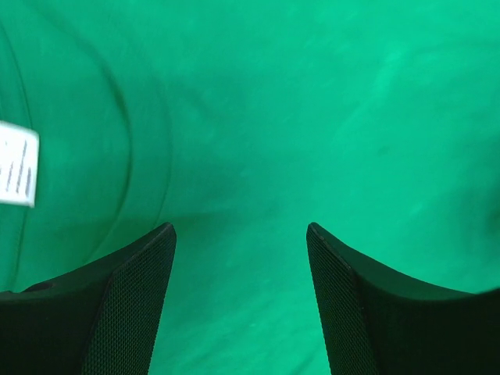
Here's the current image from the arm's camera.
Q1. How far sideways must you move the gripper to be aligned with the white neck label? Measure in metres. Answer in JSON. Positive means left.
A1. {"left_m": 0.096}

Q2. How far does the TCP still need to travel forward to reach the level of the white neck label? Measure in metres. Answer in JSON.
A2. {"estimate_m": 0.021}

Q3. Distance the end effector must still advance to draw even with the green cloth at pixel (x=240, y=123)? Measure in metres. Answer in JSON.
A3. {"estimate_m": 0.063}

